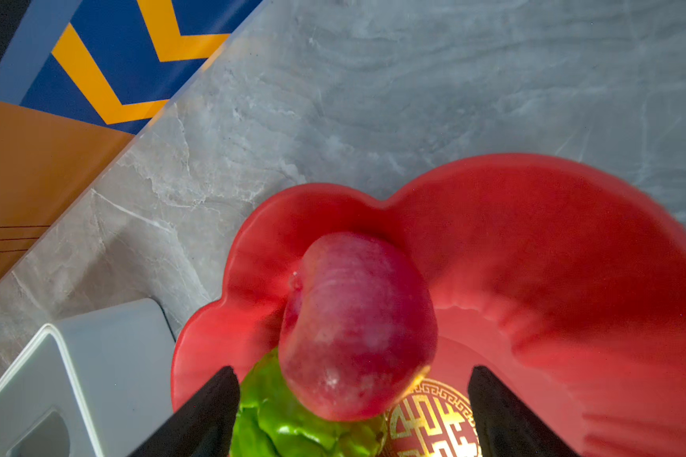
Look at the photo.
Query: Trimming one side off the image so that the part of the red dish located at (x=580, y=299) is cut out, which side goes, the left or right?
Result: right
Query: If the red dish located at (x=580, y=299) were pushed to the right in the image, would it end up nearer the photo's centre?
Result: no
